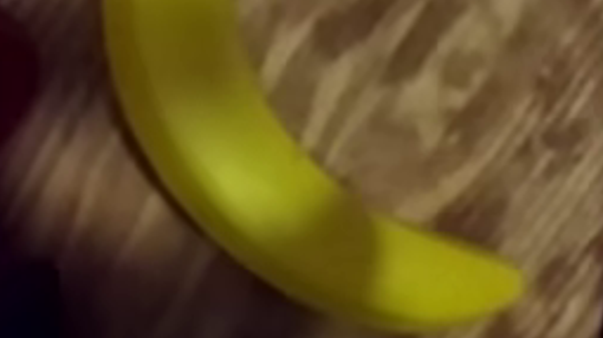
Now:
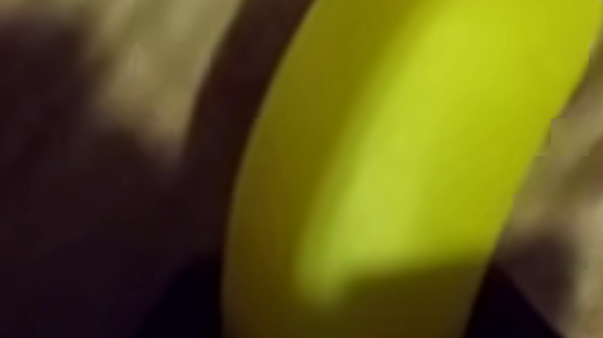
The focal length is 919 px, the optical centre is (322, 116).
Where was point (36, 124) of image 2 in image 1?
[86, 80]
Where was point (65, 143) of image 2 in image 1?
[102, 87]
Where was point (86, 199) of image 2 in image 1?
[118, 116]
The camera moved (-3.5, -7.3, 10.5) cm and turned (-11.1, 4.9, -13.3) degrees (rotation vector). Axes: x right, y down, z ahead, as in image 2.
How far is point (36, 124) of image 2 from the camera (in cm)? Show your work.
Match in image 1: (86, 80)
Lens distortion: too large to triangulate
Depth ≈ 12.3 cm
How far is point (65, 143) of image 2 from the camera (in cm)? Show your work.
Match in image 1: (102, 87)
Lens distortion: too large to triangulate
Depth ≈ 12.4 cm
